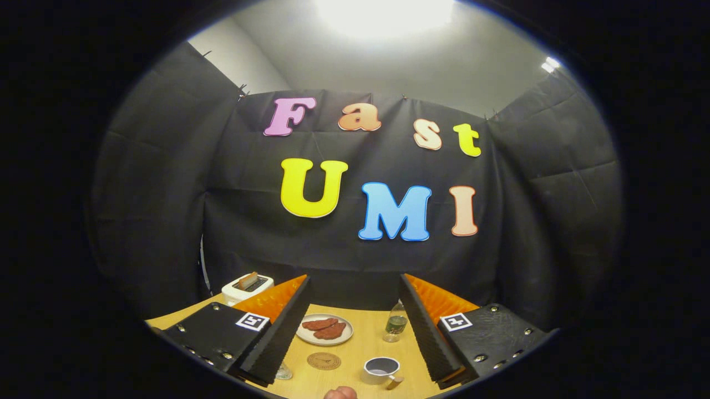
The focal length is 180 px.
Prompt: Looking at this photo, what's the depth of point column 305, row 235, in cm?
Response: 78.0 centimeters

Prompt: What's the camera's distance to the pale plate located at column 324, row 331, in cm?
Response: 48.1 centimeters

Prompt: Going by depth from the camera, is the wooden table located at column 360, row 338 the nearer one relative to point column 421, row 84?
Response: Yes

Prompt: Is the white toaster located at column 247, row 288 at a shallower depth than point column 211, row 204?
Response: Yes

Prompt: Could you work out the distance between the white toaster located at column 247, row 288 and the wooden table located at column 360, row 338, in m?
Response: 0.420 meters

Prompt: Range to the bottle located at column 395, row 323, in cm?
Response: 42.1 centimeters

